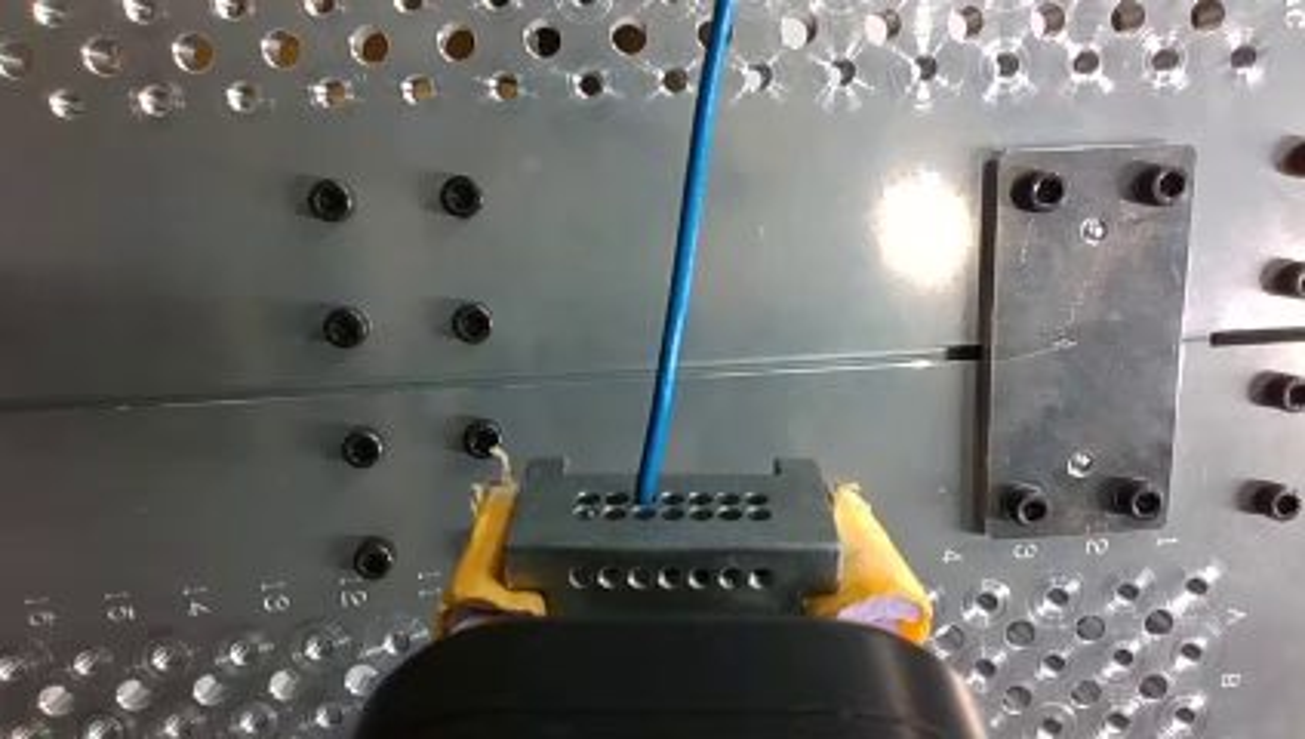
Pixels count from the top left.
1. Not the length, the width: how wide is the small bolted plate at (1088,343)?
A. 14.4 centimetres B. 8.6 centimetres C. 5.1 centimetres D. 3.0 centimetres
C
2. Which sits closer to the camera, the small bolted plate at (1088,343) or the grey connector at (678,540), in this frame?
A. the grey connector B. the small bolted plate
A
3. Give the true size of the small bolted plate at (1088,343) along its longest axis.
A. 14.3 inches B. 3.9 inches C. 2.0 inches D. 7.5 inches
B
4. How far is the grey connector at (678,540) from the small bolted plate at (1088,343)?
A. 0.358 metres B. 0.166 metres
B
